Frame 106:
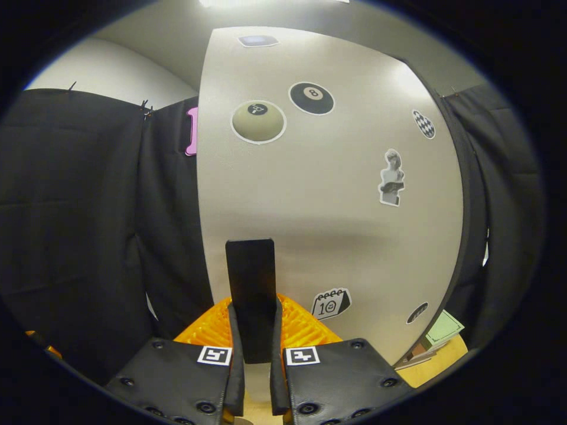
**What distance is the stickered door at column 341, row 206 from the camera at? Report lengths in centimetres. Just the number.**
17.2

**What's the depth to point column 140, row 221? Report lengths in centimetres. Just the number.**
67.0

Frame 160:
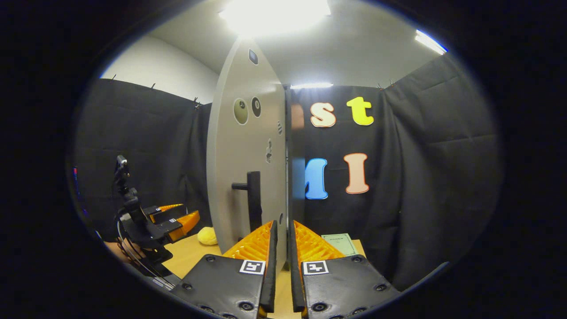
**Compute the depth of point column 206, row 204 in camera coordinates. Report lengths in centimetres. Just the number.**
80.1

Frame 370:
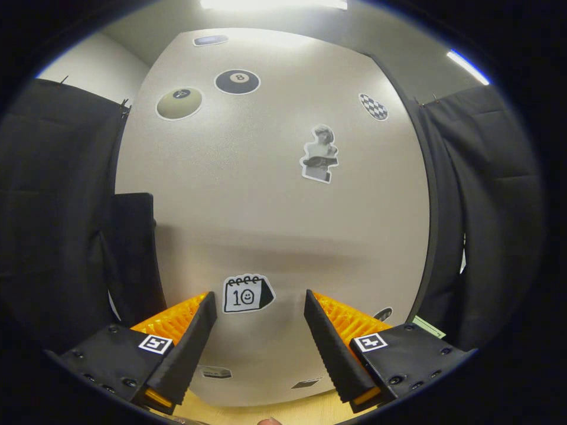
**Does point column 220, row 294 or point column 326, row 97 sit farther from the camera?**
point column 326, row 97

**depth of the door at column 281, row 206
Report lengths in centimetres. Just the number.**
15.9

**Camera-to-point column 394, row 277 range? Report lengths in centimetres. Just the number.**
19.9

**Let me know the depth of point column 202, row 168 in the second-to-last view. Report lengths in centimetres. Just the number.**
80.8

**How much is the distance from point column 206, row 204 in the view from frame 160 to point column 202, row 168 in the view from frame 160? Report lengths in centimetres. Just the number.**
27.8

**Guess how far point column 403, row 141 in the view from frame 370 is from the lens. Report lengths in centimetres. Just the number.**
23.9

